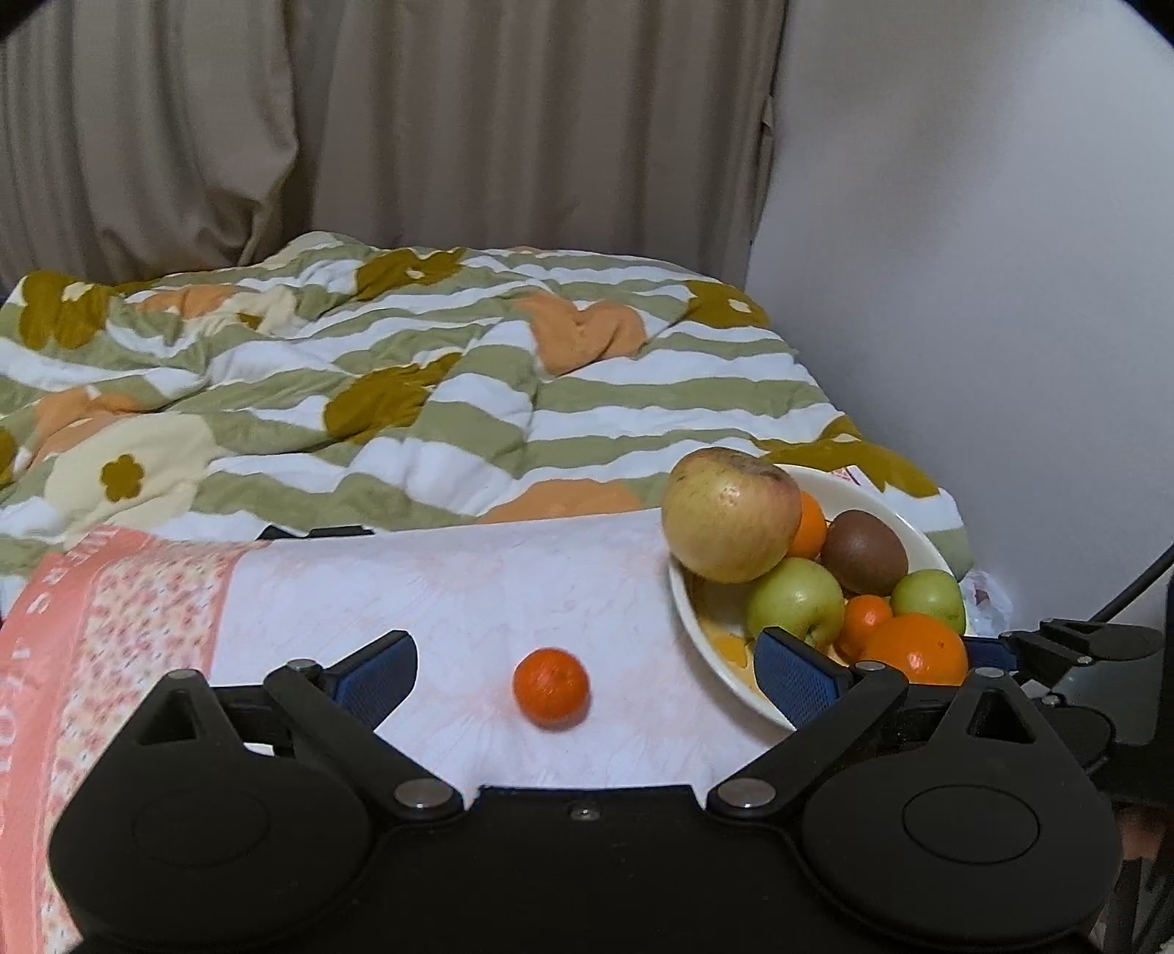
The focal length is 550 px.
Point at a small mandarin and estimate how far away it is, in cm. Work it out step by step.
Pixel: (551, 687)
Endpoints: (511, 689), (591, 689)
Size in the image = 591 - 511 = 80 px
Real size ~ 3.7 cm
Depth = focal length * real size / size in the image = 550 * 3.7 / 80 = 25.4 cm
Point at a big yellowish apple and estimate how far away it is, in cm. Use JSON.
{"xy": [731, 524], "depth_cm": 25.0}
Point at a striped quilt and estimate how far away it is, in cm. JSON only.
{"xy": [441, 388], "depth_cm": 67.3}
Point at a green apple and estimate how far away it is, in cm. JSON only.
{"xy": [795, 601], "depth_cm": 26.0}
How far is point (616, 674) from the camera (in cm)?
27.8
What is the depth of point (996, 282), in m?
0.603
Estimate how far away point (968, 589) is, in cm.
69.4
